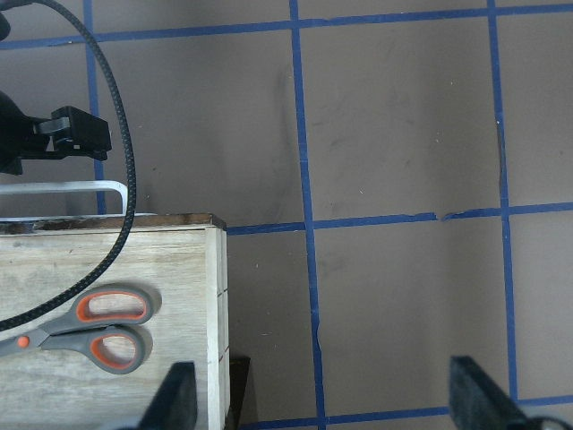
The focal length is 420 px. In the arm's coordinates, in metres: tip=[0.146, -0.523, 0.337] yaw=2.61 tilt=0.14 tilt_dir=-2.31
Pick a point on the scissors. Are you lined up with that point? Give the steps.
Scissors: pixel (100, 333)
Going straight down, the gripper lands at: (293, 272)
Error right in the picture: about -0.177 m
Error up in the picture: about -0.036 m
Picture right, in the arm's axes = (cos(yaw), sin(yaw)) = (cos(2.61), sin(2.61)) = (-0.862, 0.507)
Picture up, in the arm's axes = (-sin(yaw), cos(yaw)) = (-0.507, -0.862)
Move = error right * picture right + error up * picture up = -0.177 * (-0.862, 0.507) + (-0.036) * (-0.507, -0.862) = (0.171, -0.059) m
Goal = tip + move = (0.146, -0.523) + (0.171, -0.059) = (0.317, -0.582) m
Length of the move = sqrt(0.171^2 + (-0.059)^2) = 0.181 m
Lined up (within 0.02 m)? 0.181 >= 0.02, so no
